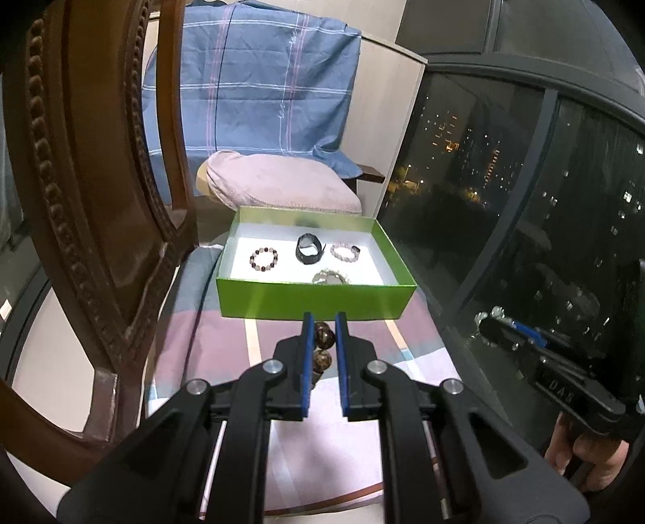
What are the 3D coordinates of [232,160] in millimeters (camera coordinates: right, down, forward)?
(-243, -262, 610)

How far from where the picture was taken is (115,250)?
15.6 centimetres

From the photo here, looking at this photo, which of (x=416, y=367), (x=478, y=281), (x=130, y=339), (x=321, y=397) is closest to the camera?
(x=130, y=339)

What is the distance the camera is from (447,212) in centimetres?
94.8

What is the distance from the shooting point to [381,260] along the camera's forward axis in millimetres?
452

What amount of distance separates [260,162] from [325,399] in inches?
23.74

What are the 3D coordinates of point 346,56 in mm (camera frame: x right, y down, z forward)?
(107, -876, 824)

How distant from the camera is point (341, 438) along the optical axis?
211 mm

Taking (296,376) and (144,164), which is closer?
(296,376)

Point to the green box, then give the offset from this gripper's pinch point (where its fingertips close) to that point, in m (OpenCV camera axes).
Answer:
[315,300], offset (-0.009, 0.023, 0.185)

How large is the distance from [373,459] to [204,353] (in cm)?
23.0

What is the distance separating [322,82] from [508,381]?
137.0cm

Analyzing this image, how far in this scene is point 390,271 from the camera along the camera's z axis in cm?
41.2

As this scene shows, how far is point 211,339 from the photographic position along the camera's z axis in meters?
0.279

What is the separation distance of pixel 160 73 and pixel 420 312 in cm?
53.8

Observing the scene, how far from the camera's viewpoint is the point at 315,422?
0.223m

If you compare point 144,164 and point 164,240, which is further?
point 164,240

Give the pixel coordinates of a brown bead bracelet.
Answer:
[325, 341]

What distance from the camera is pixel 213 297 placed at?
0.335 m
